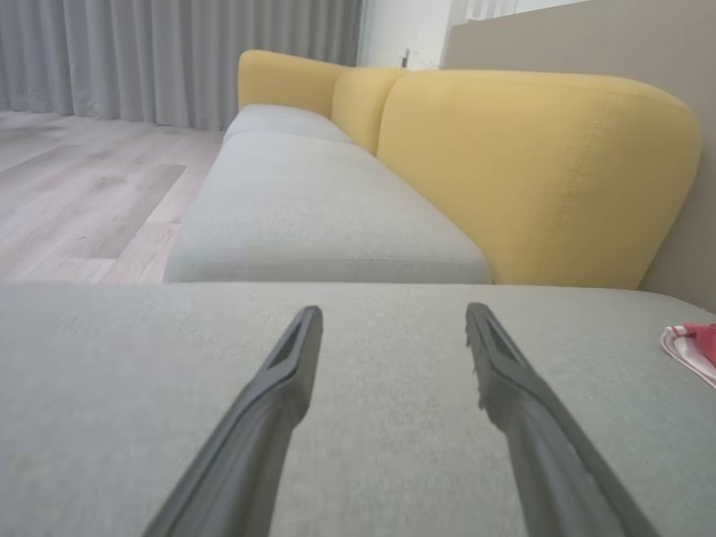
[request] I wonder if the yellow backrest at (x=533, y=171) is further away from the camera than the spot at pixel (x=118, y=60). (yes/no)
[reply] No.
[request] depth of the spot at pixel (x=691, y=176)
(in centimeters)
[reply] That's 59.4 cm.
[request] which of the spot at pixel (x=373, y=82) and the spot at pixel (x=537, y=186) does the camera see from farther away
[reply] The spot at pixel (x=373, y=82) is farther.
